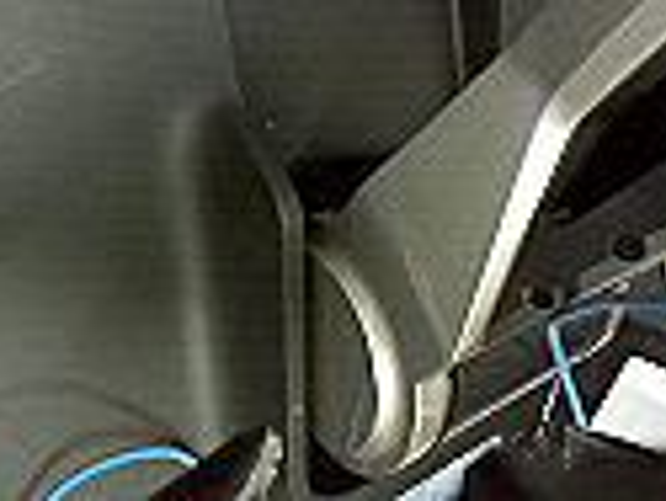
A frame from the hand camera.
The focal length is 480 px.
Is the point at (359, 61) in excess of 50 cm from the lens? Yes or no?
No
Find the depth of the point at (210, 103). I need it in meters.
0.205 m.
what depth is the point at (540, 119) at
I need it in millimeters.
Approximately 157 mm.
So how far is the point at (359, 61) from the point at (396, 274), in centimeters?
Straight line: 15.7 cm.
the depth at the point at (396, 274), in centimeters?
Somewhere near 18.6 cm.
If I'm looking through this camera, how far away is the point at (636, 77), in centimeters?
15.0 cm.
